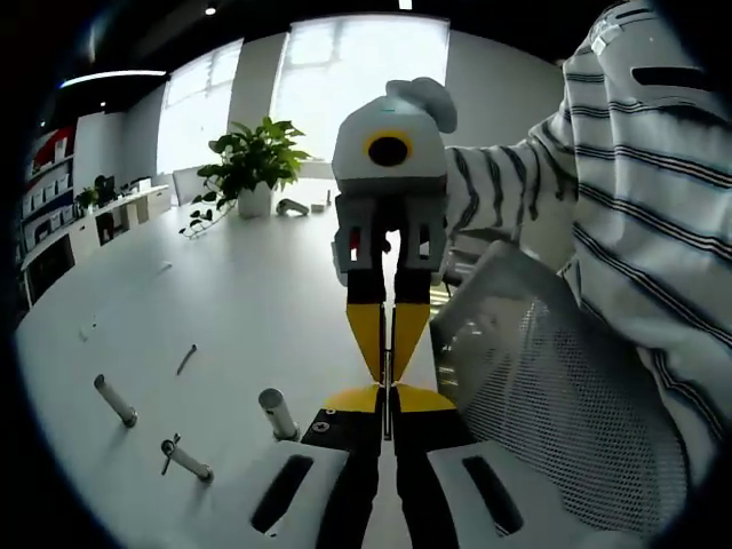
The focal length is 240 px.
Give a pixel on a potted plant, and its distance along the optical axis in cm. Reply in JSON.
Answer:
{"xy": [247, 166], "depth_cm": 64.1}

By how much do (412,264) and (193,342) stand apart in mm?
306

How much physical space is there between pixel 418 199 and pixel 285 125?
28.81 inches

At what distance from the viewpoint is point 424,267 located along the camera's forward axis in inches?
5.86

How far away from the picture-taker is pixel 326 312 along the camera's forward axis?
352mm

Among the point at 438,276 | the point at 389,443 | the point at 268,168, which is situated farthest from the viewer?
the point at 268,168

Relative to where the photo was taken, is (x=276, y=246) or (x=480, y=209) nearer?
(x=480, y=209)

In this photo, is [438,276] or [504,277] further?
[504,277]

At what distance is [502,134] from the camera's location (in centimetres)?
184.4

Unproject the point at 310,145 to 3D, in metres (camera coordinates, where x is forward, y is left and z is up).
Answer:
(2.159, 0.734, 1.372)

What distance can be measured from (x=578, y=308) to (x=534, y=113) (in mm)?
2676

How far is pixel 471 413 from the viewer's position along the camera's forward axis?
0.22 meters

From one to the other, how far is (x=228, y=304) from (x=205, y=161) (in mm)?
3342

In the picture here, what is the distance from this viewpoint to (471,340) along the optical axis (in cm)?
28.9

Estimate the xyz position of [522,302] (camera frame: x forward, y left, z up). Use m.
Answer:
(0.235, -0.159, -0.029)

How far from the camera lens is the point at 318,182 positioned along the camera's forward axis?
163.7 cm

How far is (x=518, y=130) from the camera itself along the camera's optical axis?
70.51 inches

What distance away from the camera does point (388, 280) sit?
45.9cm
